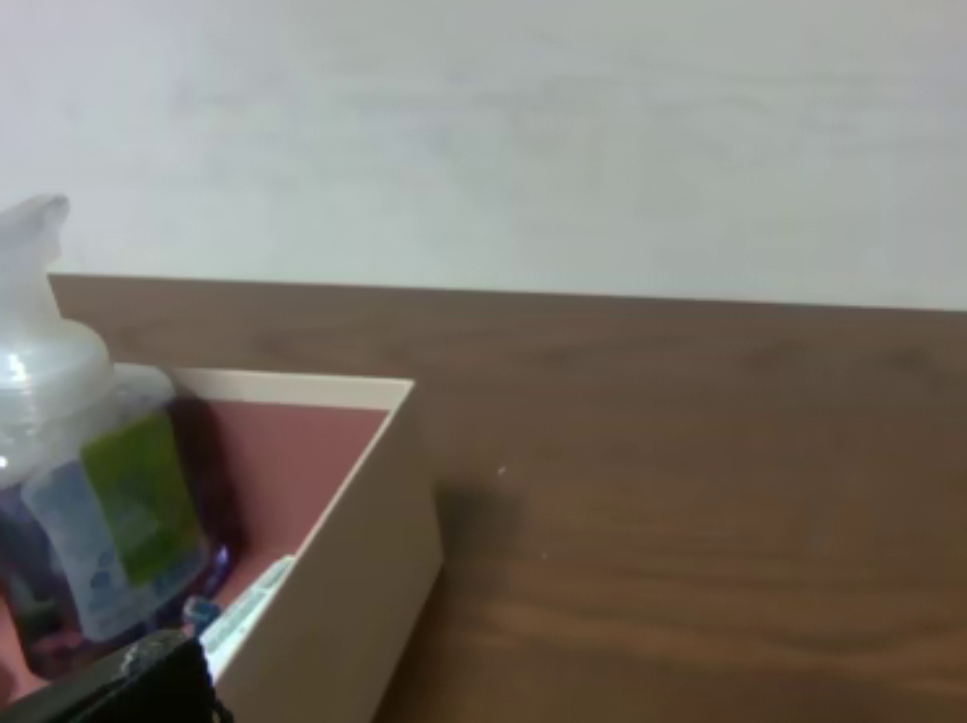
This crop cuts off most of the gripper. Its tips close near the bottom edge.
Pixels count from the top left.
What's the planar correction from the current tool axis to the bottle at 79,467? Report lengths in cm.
Move 18 centimetres to the left and 7 centimetres down.
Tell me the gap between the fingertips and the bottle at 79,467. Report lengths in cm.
The gap is 26 centimetres.
